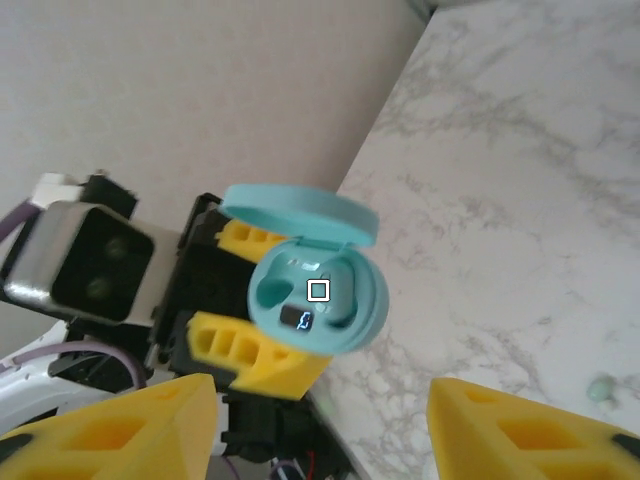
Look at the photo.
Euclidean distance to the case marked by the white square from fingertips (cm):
4.8
